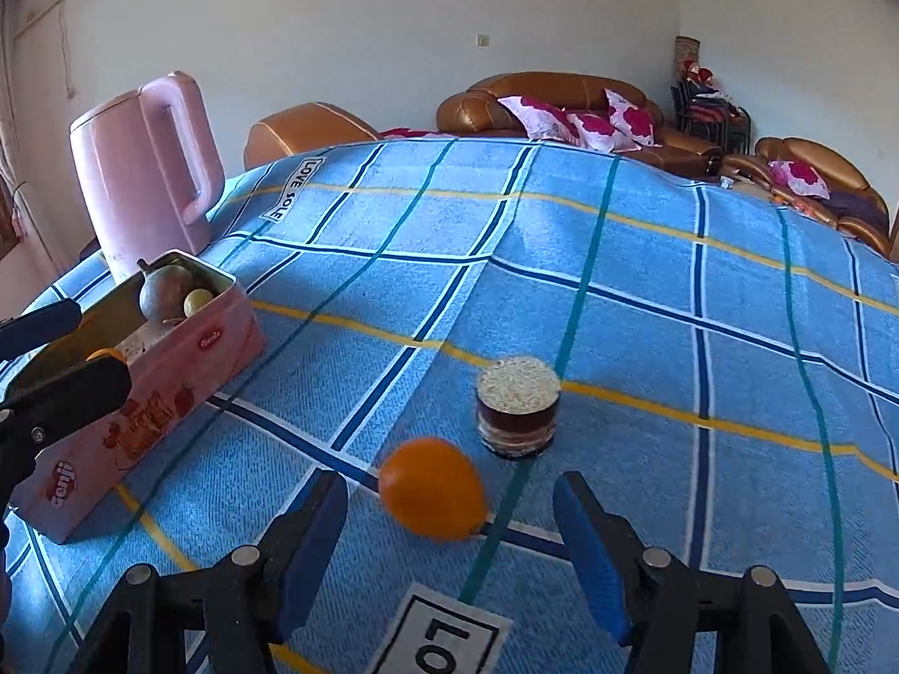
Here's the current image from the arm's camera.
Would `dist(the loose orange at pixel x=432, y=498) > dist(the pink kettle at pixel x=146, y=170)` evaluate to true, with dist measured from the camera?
no
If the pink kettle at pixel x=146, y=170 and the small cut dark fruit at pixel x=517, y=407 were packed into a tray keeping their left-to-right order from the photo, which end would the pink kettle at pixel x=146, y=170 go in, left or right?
left
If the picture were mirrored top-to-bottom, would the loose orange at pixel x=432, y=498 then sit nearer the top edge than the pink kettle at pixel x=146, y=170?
yes
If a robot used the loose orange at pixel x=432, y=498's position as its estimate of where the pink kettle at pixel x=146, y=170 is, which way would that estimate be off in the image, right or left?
right
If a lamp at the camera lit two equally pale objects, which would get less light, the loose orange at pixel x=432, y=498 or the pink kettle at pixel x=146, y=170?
the pink kettle
